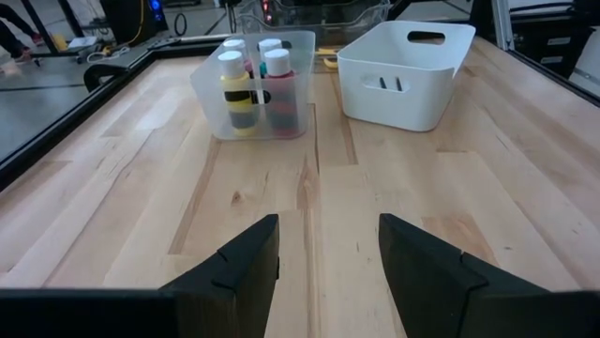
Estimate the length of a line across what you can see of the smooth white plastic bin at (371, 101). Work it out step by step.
Actual span ≈ 12.9 cm
Edge pixels: (338, 71), (453, 78)
Apparent span = sqrt((453 - 338)^2 + (78 - 71)^2) = 115 px
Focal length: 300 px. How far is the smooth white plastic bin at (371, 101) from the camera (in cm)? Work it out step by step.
Distance from the camera = focal length * actual span / apparent span = 300 * 12.9 / 115 = 33.7 cm
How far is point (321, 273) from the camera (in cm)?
23.1
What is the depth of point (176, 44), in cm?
71.5
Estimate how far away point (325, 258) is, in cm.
24.1
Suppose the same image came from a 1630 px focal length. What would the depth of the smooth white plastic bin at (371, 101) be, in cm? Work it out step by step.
Distance from the camera = focal length * actual span / apparent span = 1630 * 12.9 / 115 = 182.8 cm
